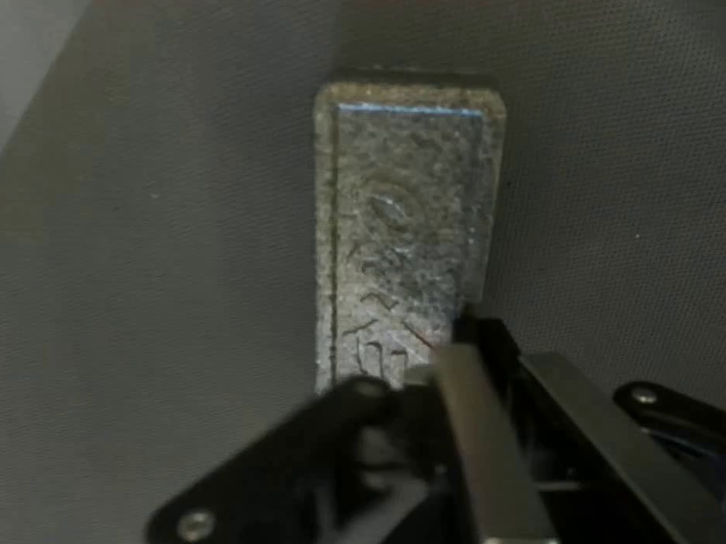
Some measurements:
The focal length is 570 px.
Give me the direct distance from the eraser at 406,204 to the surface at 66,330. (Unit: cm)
14.5 cm.
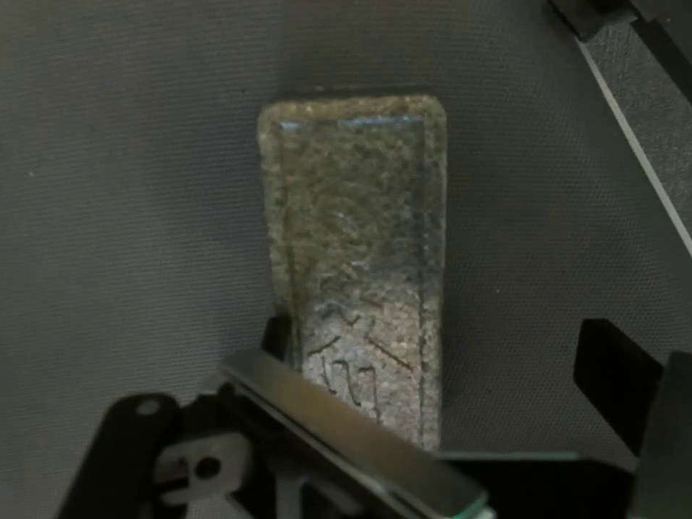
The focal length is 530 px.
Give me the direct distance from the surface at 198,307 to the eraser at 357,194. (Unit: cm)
8.0 cm.
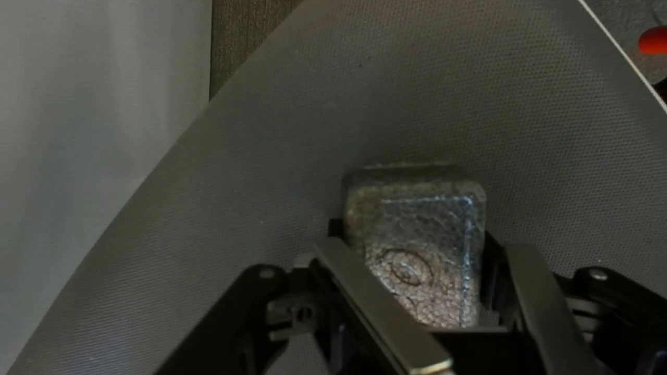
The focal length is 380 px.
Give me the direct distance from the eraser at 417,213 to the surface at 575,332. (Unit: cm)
6.1 cm.
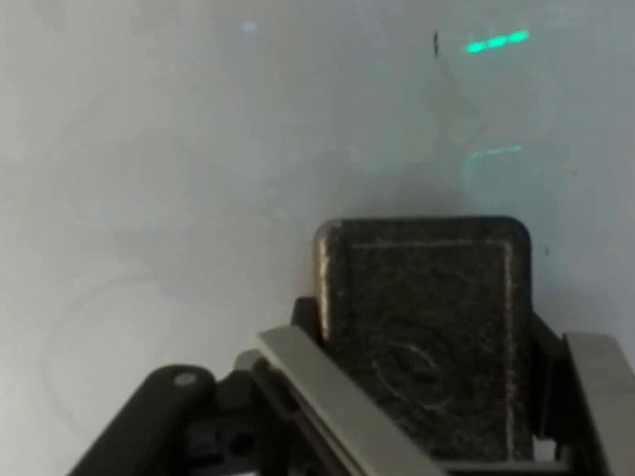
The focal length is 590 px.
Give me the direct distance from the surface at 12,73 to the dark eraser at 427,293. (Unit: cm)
13.7 cm.
